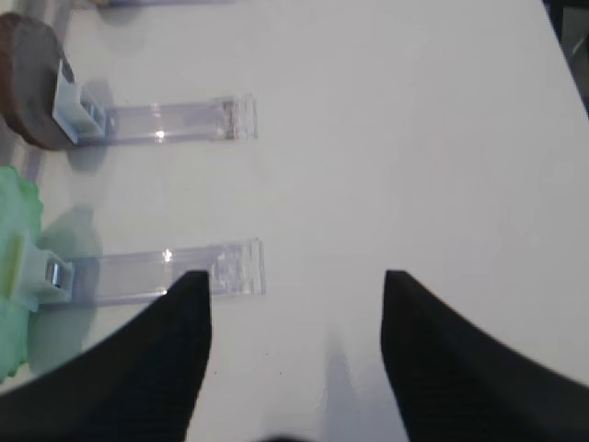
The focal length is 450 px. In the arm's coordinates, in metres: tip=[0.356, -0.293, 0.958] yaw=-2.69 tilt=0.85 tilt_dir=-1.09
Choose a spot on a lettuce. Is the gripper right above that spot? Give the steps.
Lettuce: at (14, 267)
Where the gripper would land: (299, 376)
Error right in the image ≈ -0.168 m
Error up in the image ≈ 0.055 m
Image right, in the arm's axes = (cos(yaw), sin(yaw)) = (cos(-2.69), sin(-2.69)) = (-0.900, -0.436)
Image up, in the arm's axes = (-sin(yaw), cos(yaw)) = (0.436, -0.900)
Move = error right * image right + error up * image up = -0.168 * (-0.900, -0.436) + 0.055 * (0.436, -0.900) = (0.175, 0.024) m
New position = tip + move = (0.356, -0.293) + (0.175, 0.024) = (0.531, -0.269) m
Length of the move = sqrt(0.175^2 + 0.024^2) = 0.177 m
Lined up (within 0.02 m)? 0.177 >= 0.02, so no
